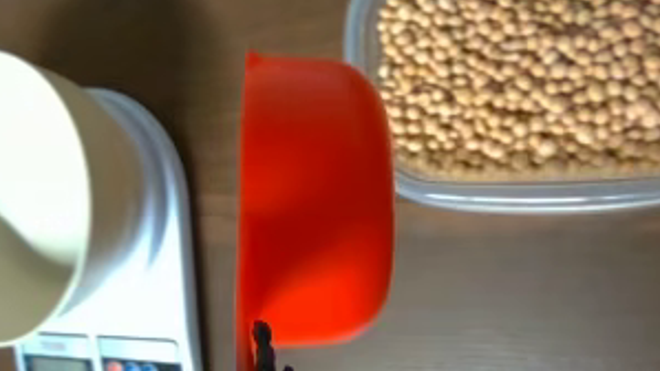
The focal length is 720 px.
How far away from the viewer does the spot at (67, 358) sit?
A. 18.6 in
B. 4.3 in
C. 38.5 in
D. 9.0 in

A

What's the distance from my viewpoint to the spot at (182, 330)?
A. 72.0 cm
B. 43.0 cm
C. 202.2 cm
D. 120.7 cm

B

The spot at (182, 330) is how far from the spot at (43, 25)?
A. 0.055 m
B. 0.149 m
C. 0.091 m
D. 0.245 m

D

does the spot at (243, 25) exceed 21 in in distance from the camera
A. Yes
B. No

B

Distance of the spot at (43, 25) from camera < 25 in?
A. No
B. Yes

B

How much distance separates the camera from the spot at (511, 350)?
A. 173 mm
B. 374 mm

B

